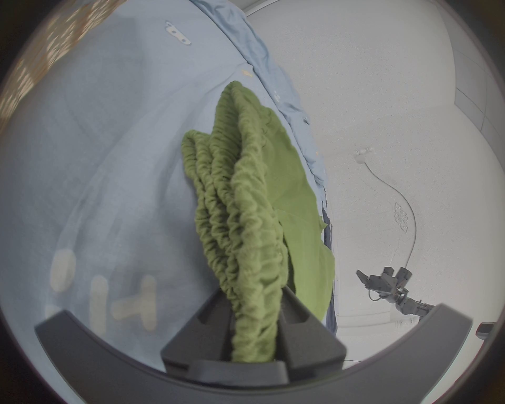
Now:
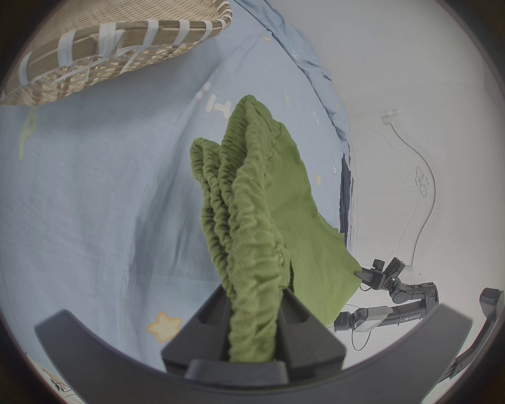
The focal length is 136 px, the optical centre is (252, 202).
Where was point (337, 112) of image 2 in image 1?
[316, 161]
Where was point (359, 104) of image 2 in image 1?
[331, 144]
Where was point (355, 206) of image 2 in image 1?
[336, 252]
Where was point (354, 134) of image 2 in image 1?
[328, 175]
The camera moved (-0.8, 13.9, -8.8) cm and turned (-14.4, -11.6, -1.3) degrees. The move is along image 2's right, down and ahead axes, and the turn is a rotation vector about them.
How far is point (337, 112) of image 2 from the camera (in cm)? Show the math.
Match in image 1: (316, 161)
Lens distortion: too large to triangulate
Estimated depth ≈ 58.1 cm
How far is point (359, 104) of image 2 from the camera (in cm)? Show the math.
Match in image 1: (331, 144)
Lens distortion: too large to triangulate
Estimated depth ≈ 103.6 cm
